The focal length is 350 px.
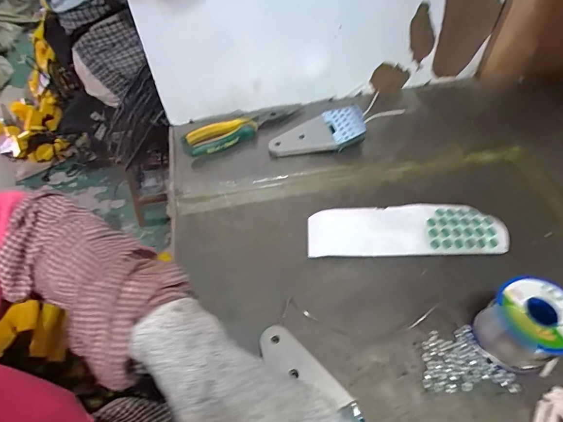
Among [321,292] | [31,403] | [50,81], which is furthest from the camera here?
[50,81]

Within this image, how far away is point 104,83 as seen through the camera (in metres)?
0.98

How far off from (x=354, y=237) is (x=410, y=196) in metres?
0.11

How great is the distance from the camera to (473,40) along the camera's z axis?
0.57 m

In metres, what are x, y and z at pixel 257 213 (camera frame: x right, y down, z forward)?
(-0.030, 0.003, 0.442)

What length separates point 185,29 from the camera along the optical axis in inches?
18.34

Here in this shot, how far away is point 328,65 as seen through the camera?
0.71 meters

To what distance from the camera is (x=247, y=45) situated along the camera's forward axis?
566mm

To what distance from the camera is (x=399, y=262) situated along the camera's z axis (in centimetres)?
39.4

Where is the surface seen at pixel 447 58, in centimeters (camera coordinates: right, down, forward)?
(27.3, -25.1, 58.2)

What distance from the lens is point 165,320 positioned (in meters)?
0.23

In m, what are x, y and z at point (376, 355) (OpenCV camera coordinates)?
(0.090, 0.137, 0.334)

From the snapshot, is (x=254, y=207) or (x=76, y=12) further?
(x=76, y=12)

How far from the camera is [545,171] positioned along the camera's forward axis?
0.48m

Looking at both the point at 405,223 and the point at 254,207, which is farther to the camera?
the point at 254,207

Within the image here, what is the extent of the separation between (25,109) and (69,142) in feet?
1.08

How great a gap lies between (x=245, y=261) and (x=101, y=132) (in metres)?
0.89

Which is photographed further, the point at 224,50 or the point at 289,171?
the point at 224,50

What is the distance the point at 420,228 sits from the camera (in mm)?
404

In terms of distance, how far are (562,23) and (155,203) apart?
1.28 m

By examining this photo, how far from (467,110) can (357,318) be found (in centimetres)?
48.0

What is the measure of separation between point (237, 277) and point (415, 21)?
0.45 m

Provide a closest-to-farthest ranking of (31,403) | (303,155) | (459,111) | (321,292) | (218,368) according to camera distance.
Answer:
1. (218,368)
2. (31,403)
3. (321,292)
4. (303,155)
5. (459,111)
